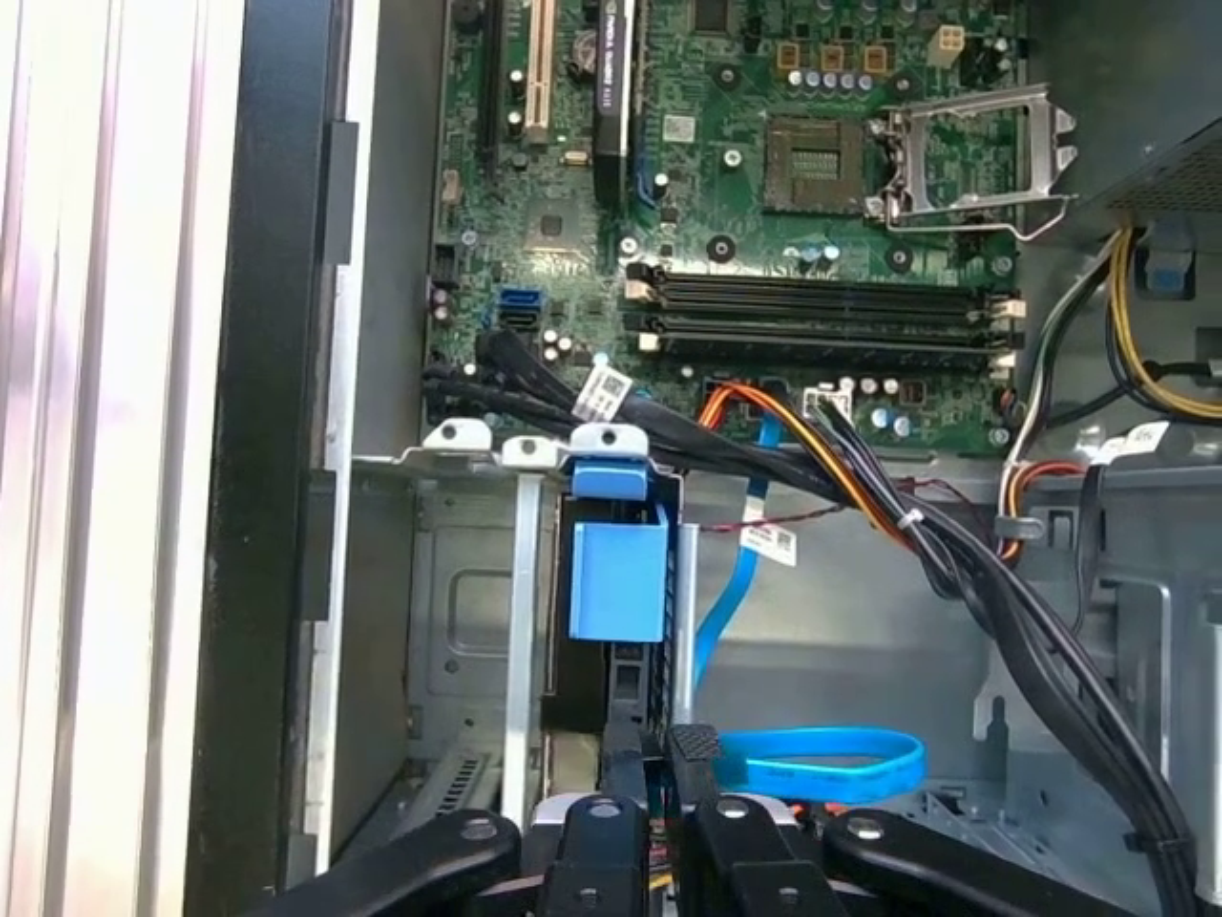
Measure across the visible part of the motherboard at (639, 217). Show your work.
True size: about 23.1 cm
Opposite edges: (436, 212), (1005, 227)
Apparent size = sqrt((1005 - 436)^2 + (227 - 212)^2) = 569 px
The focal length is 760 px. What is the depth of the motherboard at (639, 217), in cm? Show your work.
Depth = focal length * true size / apparent size = 760 * 23.1 / 569 = 30.9 cm
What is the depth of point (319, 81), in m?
0.16
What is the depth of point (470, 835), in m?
0.10
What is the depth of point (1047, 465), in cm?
28.8
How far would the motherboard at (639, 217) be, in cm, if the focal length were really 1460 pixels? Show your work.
Depth = focal length * true size / apparent size = 1460 * 23.1 / 569 = 59.3 cm
